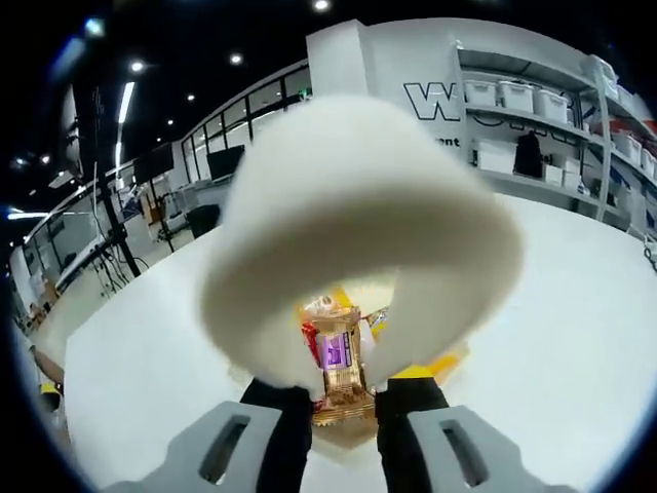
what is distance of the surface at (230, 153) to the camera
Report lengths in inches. About 88.9 in.
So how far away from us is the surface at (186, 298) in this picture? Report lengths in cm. The camera is 30.1 cm from the surface at (186, 298).
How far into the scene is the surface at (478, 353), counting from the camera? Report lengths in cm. It's roughly 16.4 cm from the lens.
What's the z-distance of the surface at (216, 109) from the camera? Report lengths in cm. Approximately 344.4 cm.
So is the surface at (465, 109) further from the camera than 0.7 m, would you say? yes
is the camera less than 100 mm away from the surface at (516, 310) no
